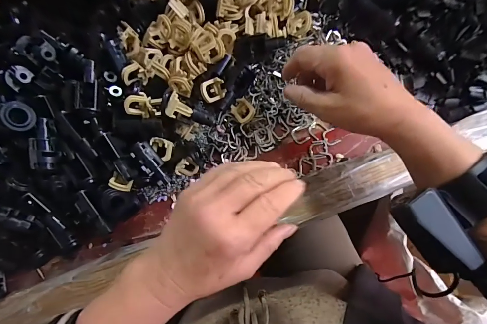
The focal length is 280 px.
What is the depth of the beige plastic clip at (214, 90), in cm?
29.7
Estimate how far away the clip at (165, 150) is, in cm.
30.0
